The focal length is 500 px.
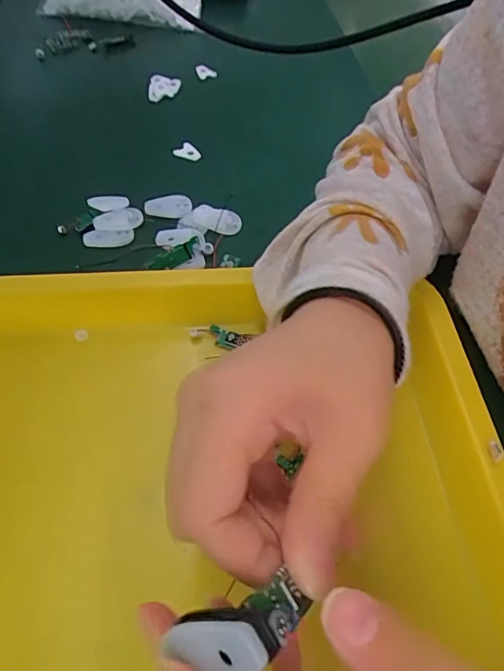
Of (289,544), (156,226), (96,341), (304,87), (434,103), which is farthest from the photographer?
(304,87)

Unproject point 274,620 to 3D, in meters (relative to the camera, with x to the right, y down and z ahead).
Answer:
(0.006, 0.074, 0.129)

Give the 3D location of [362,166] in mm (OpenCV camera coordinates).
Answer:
(63, -97, 287)

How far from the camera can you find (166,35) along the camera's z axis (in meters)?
0.602

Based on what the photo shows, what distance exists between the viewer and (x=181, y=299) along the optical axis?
0.314 metres

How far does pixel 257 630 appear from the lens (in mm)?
123

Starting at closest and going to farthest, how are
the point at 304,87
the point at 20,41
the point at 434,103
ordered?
the point at 434,103
the point at 20,41
the point at 304,87

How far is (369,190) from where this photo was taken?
264mm

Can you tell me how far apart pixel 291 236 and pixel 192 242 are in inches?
4.05

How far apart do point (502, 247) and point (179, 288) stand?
0.600 feet

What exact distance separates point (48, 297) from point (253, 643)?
24.7 cm

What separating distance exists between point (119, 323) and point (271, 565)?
20.6 centimetres

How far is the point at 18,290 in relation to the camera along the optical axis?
1.004 ft

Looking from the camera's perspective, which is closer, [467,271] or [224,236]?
[467,271]

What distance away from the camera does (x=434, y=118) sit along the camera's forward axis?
25.8cm

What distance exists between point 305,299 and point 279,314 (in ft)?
0.070

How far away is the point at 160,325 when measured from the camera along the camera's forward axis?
12.51 inches

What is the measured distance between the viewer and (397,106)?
0.293 metres

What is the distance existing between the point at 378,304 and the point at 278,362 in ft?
0.176

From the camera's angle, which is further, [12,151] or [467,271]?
[12,151]

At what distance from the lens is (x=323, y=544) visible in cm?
14.5

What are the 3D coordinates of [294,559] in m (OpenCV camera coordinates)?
(0.012, 0.064, 0.144)

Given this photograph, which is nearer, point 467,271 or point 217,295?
point 467,271
